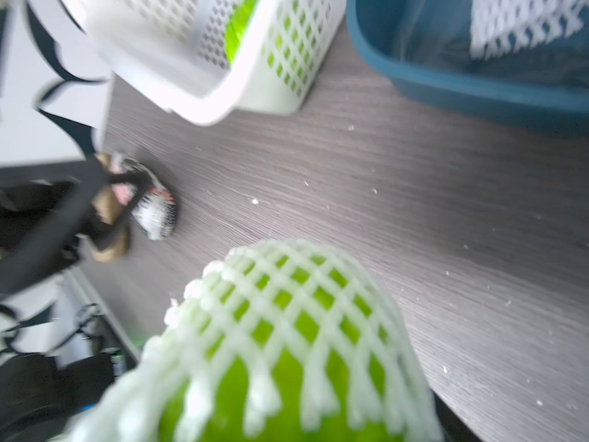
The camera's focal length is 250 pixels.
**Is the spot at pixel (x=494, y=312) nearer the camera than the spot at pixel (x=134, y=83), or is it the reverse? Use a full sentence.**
Of the spot at pixel (x=494, y=312) and the spot at pixel (x=134, y=83), the one in front from the camera's view is the spot at pixel (x=494, y=312).

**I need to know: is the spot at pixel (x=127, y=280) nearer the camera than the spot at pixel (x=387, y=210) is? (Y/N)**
N

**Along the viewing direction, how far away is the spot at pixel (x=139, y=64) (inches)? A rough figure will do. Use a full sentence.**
Looking through the camera, the spot at pixel (x=139, y=64) is about 8 inches away.

